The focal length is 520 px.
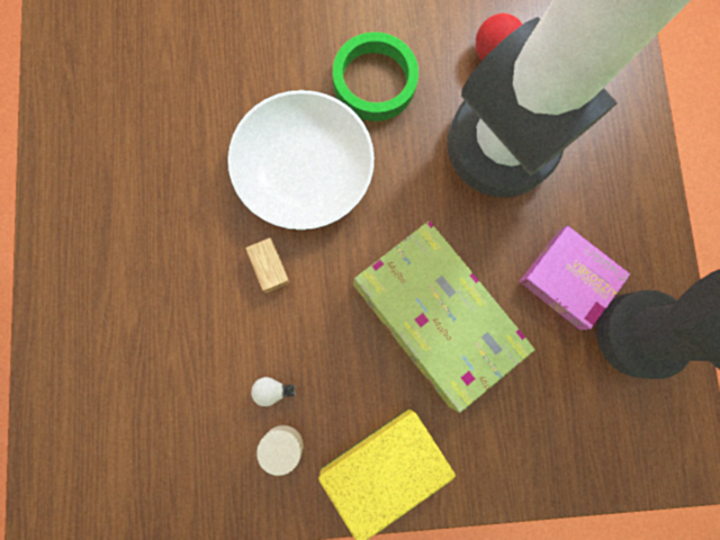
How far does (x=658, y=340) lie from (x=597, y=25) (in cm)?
30.2

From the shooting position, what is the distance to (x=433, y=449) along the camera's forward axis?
1.683ft

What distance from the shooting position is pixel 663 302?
549 mm

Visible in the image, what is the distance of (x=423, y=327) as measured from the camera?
51.7cm

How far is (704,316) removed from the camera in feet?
1.331

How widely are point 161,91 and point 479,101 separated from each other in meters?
0.367

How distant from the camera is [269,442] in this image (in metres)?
0.513

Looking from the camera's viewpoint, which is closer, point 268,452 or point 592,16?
point 592,16

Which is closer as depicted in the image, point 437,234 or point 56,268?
point 437,234

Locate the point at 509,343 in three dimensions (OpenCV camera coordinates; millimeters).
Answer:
(149, 74, 518)

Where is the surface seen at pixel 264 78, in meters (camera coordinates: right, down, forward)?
(-0.112, -0.226, 0.611)

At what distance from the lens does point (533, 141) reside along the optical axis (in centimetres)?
46.4

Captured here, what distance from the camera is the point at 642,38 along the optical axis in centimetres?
35.0

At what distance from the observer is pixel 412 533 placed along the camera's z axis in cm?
137.8

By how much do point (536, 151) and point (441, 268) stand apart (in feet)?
0.468

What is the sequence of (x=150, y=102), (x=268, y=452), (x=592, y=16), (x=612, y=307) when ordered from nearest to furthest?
(x=592, y=16) → (x=268, y=452) → (x=612, y=307) → (x=150, y=102)

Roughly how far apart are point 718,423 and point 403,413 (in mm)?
346
